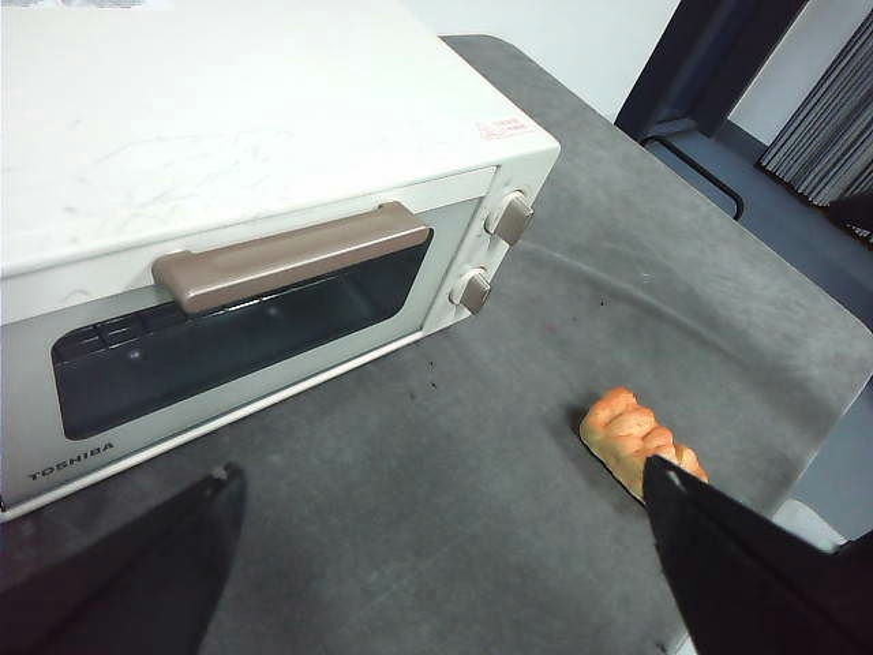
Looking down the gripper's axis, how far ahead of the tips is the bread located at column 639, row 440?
33 cm
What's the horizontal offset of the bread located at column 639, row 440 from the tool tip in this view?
right: 15 cm
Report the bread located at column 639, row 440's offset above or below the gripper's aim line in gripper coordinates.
down: 19 cm
